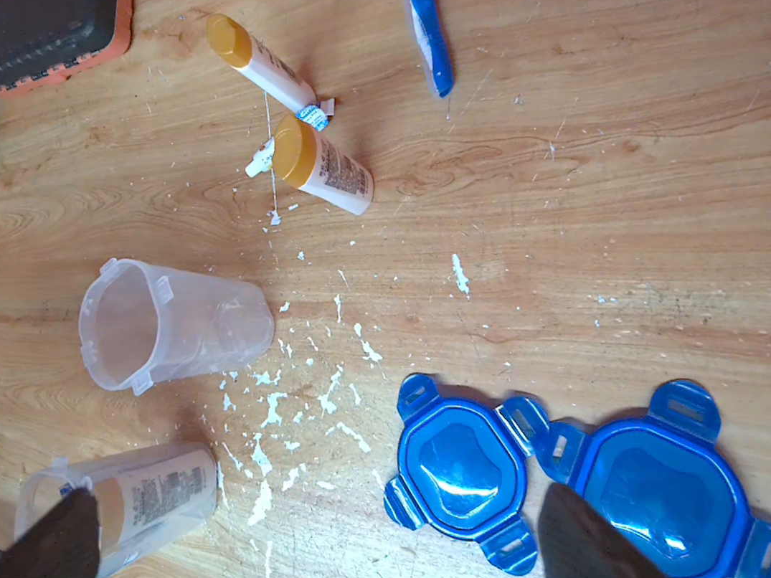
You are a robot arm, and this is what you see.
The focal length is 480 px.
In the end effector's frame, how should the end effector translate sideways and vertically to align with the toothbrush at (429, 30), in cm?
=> You'd move 8.3 centimeters to the right and 5.4 centimeters up.
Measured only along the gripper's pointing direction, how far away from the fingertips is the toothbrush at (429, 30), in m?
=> 0.349 meters from the fingertips.
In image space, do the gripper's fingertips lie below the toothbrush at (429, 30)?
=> Yes.
